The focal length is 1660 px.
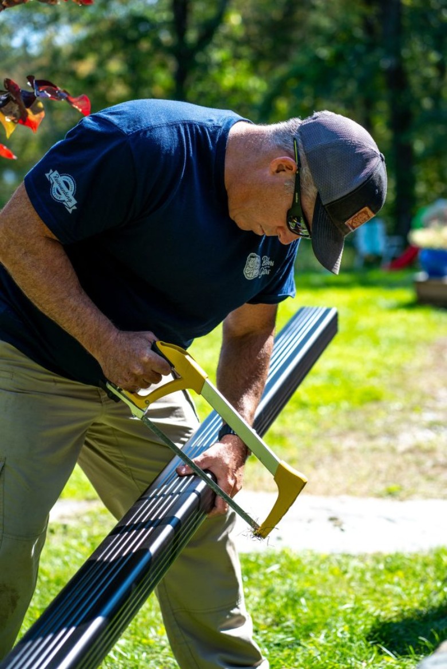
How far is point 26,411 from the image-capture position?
5184 millimetres

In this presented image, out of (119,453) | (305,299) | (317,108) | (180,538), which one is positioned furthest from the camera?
(317,108)

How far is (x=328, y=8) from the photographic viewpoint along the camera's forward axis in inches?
2026

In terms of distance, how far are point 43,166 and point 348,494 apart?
5.92 metres

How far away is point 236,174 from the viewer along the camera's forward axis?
496 centimetres

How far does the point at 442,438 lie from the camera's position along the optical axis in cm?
1210

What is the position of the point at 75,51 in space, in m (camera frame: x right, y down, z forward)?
(-4.22, -8.07, 47.28)

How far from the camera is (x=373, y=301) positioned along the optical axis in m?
23.2

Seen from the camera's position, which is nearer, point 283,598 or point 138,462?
point 138,462

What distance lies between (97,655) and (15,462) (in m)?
1.06

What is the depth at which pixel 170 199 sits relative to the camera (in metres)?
4.82

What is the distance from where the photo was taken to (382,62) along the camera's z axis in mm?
39812

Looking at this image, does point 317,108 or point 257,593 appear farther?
point 317,108

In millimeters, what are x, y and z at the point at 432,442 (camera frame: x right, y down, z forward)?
(1498, 773, 11898)

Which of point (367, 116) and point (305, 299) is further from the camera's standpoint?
point (367, 116)

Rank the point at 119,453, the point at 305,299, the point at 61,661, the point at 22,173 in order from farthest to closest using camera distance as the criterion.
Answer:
1. the point at 22,173
2. the point at 305,299
3. the point at 119,453
4. the point at 61,661

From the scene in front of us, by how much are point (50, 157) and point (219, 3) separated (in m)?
43.1

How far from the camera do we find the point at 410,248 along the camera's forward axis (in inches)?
1383

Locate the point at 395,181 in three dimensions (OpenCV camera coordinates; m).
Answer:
(4.55, -4.04, 43.81)

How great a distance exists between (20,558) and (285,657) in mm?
1721

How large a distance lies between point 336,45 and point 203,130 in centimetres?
3715

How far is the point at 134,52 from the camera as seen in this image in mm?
46531

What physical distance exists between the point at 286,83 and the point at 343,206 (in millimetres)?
36993
